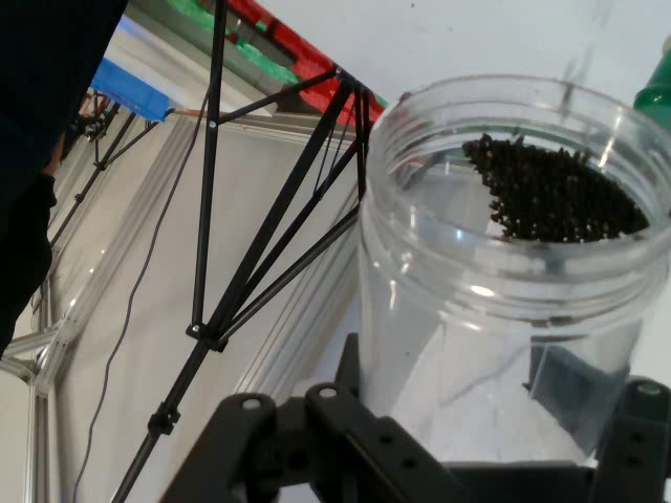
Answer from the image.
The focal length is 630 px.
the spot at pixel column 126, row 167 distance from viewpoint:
11.8 ft
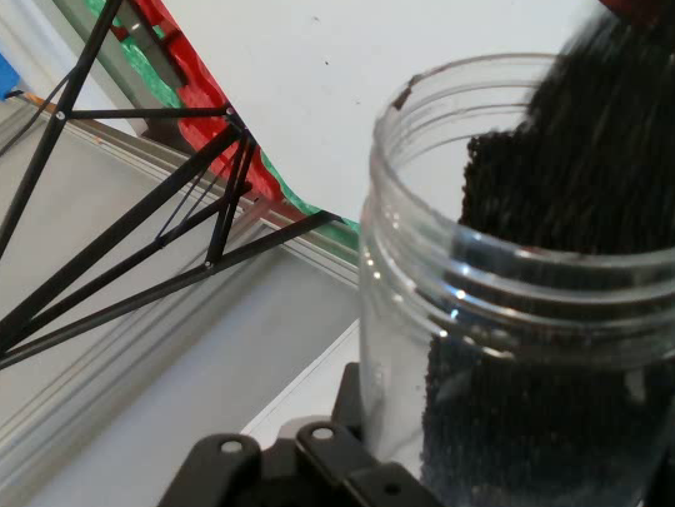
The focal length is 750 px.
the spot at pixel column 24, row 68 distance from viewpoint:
6.1 ft
